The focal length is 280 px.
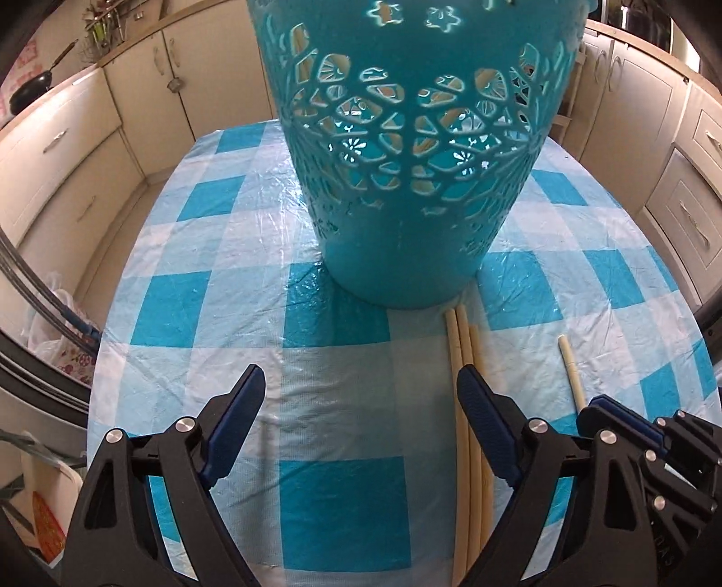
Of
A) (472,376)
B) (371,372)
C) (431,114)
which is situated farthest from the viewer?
(371,372)

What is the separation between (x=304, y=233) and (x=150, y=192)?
1359mm

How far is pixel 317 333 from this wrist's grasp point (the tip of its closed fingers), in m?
0.028

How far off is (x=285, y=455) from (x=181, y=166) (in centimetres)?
31.3

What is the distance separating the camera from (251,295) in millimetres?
154

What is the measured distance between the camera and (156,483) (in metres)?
0.089

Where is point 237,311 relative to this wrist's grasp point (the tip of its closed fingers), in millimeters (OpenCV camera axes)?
(-69, -25, 18)

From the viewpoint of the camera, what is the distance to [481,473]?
9.4 cm

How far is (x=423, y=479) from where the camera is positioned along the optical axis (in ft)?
0.321

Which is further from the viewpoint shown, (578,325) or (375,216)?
(578,325)

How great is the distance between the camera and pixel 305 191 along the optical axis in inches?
4.31

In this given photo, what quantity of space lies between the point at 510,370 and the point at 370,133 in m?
0.126

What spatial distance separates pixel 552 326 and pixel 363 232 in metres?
0.126

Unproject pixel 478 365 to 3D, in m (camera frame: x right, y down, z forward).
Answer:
(0.060, 0.035, 0.126)

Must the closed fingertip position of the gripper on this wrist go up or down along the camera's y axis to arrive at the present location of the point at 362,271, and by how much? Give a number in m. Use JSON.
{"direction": "up", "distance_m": 0.045}

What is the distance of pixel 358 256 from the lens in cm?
11.6

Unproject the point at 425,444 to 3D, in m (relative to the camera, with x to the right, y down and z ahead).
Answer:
(0.029, 0.066, 0.107)

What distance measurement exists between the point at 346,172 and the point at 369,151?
0.040ft

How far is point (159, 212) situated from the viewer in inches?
7.99

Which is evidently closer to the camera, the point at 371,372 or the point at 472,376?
the point at 472,376

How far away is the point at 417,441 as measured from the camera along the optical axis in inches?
4.26

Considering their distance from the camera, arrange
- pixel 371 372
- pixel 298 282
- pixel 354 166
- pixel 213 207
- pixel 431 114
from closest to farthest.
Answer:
pixel 431 114, pixel 354 166, pixel 371 372, pixel 298 282, pixel 213 207

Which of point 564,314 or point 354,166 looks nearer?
point 354,166

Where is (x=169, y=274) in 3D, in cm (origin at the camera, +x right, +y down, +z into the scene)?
(-13.4, -1.4, 16.3)

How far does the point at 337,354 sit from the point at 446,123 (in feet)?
0.360

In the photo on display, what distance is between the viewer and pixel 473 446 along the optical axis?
10.3cm

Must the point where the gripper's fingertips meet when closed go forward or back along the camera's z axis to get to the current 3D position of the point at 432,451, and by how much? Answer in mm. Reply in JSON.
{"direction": "back", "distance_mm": 25}
